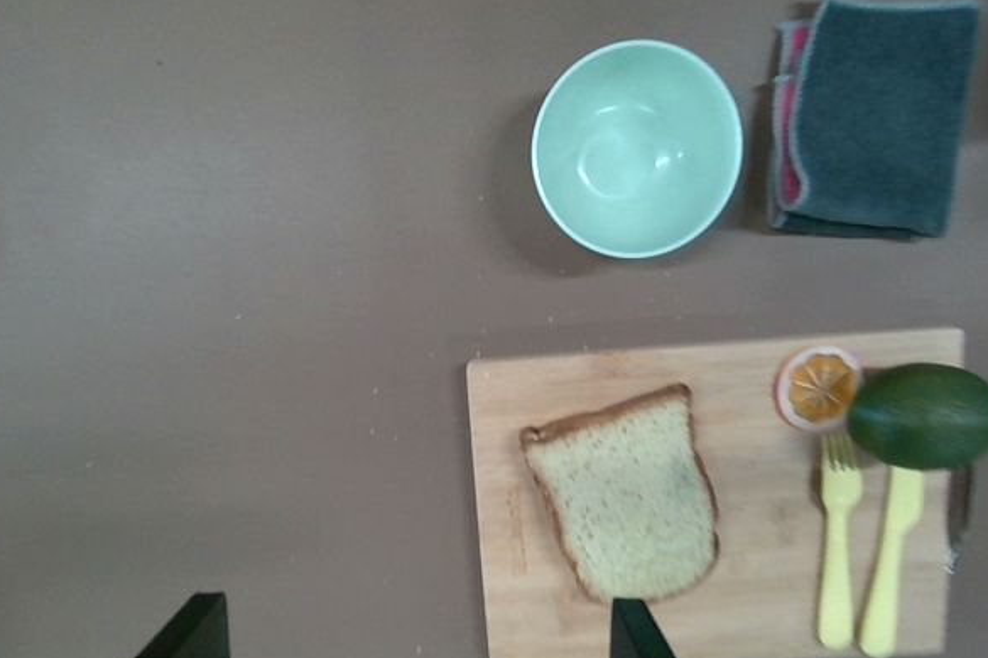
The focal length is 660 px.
Prompt: What depth would a depth sensor at the camera report for the green bowl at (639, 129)?
(1) 82.5 centimeters (2) 40.6 centimeters
Response: 2

Prompt: how far are the fingertips from the cutting board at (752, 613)?
(1) 263.6 centimeters (2) 38.4 centimeters (3) 73.0 centimeters (4) 138.7 centimeters
Response: 2

Prompt: How far in front of the end effector tip, along its axis, is the small orange slice?
(1) 8.8 centimeters (2) 46.3 centimeters (3) 26.6 centimeters (4) 15.3 centimeters
Response: 3

